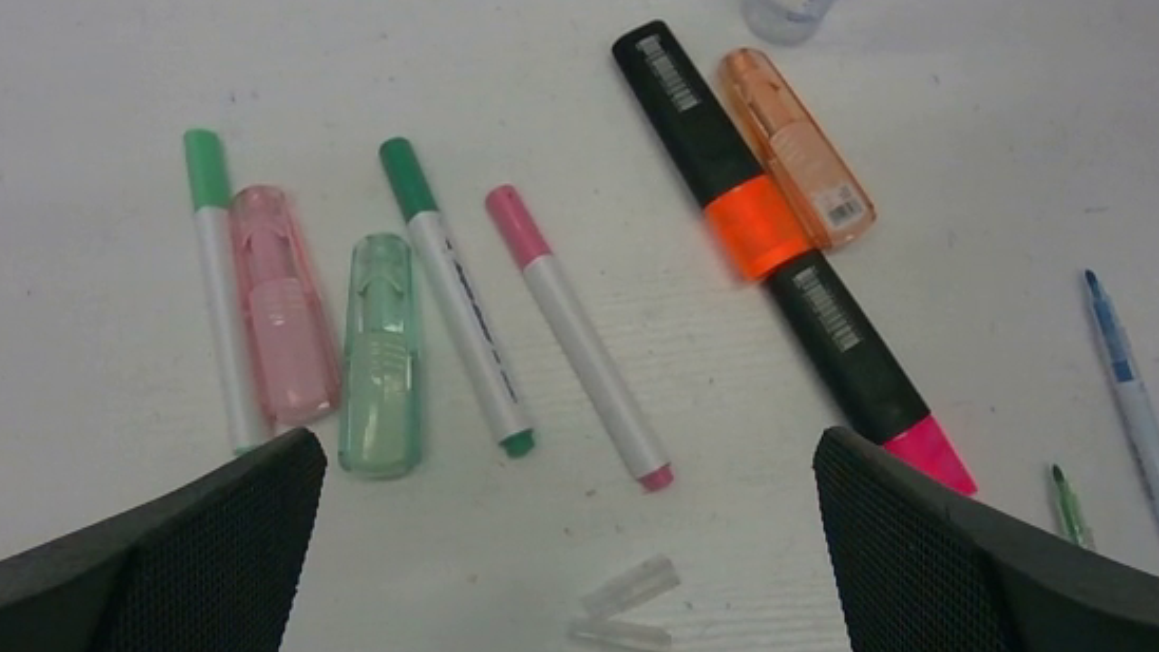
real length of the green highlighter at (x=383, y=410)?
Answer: roughly 8.5 cm
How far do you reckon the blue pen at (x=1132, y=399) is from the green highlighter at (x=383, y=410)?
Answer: roughly 27.9 cm
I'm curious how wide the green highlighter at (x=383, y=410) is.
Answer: roughly 2.4 cm
